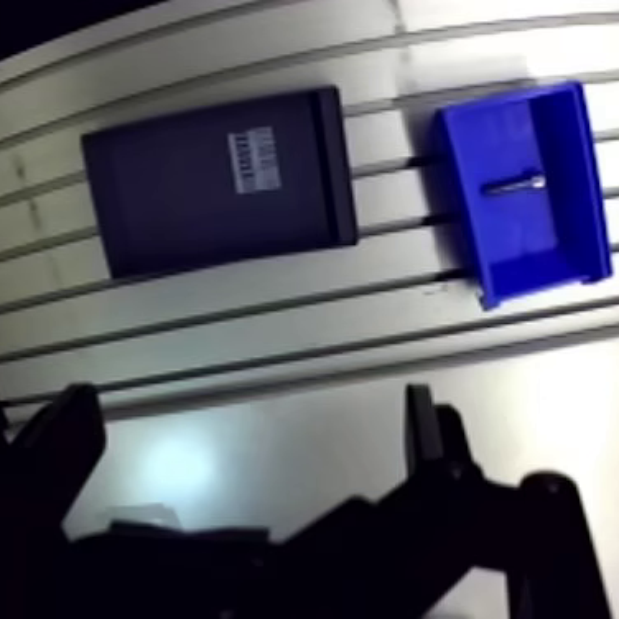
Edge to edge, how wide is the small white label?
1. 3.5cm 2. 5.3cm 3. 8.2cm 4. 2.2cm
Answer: 1
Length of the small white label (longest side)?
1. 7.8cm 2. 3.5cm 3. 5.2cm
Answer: 3
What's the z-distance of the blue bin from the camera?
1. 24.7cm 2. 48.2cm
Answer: 2
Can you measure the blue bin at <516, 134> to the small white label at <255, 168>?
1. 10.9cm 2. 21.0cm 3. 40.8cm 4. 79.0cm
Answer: 2
